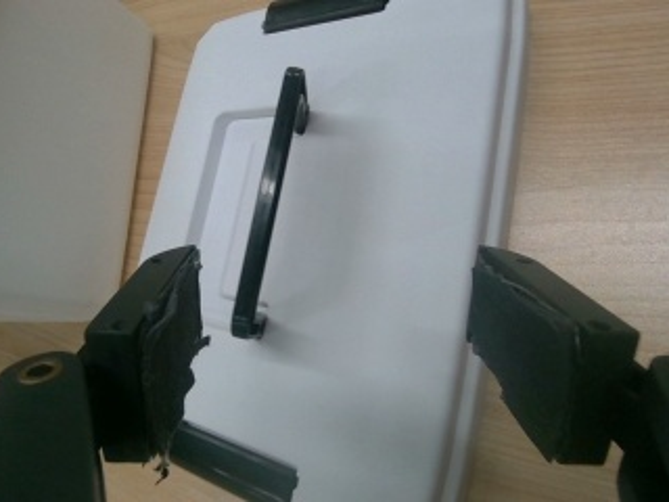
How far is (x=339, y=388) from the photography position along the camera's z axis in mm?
174

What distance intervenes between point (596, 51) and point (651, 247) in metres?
0.082

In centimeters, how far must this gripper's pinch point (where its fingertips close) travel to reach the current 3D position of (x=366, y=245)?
7.2

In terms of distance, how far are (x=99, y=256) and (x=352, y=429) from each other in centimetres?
18.9

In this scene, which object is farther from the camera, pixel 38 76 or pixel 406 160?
pixel 38 76

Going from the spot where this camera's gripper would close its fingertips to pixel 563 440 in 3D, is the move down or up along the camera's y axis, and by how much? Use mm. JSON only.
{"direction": "down", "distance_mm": 23}

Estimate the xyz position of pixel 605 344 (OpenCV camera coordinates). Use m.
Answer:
(0.039, 0.013, 0.069)

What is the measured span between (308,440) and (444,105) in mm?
141

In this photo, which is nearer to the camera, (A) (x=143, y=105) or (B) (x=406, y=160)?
(B) (x=406, y=160)

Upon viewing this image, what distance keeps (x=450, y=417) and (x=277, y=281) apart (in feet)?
0.286

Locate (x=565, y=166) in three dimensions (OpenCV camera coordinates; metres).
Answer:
(0.090, -0.033, 0.186)

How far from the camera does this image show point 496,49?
0.588 feet

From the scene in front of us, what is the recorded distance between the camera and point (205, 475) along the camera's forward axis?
192mm

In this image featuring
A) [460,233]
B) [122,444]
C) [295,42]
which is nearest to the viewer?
[122,444]

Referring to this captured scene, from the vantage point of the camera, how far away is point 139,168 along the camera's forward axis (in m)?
0.301

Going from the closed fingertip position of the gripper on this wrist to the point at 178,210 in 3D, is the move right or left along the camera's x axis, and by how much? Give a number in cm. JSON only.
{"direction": "left", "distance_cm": 8.2}

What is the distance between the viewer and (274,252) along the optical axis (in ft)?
0.661

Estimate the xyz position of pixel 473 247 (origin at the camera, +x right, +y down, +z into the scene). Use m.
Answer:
(0.049, -0.001, 0.167)

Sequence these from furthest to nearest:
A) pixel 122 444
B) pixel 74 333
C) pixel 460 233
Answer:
pixel 74 333 > pixel 460 233 > pixel 122 444

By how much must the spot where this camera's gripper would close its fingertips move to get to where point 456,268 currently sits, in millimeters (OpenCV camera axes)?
(44, 0, 54)

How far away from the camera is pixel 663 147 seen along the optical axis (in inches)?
6.80

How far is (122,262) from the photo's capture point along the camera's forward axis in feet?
0.924

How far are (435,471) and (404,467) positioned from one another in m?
0.010

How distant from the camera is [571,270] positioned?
0.580ft

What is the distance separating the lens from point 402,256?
17.6 cm

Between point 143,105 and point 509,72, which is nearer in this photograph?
point 509,72

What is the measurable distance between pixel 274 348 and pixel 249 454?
1.76 inches
